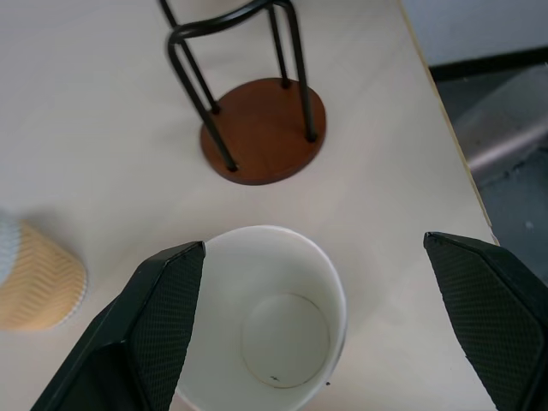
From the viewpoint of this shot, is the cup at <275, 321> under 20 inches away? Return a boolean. True
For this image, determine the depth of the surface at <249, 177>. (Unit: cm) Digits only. 25.3
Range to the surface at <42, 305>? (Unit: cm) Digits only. 20.3
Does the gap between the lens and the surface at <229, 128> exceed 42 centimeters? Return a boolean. False
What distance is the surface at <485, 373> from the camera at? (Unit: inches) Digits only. 2.9
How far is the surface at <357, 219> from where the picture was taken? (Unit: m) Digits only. 0.233
